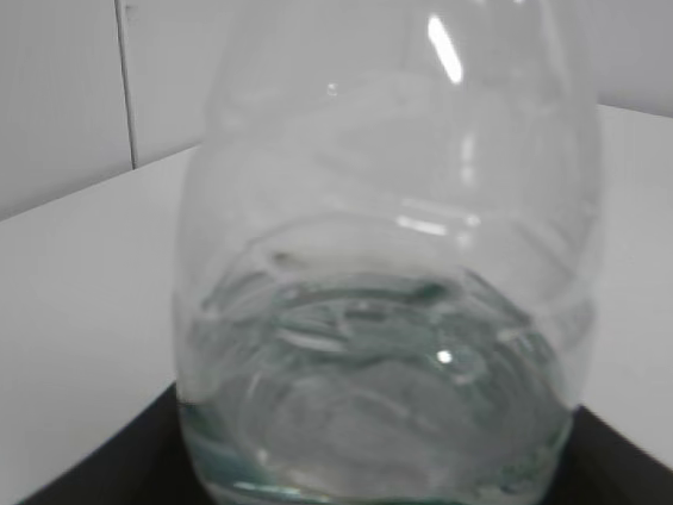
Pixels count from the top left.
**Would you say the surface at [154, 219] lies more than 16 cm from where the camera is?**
Yes

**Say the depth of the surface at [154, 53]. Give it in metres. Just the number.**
0.342

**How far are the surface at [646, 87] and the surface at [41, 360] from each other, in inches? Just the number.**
21.8

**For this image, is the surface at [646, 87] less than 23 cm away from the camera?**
No

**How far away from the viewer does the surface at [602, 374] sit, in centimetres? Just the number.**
21.7

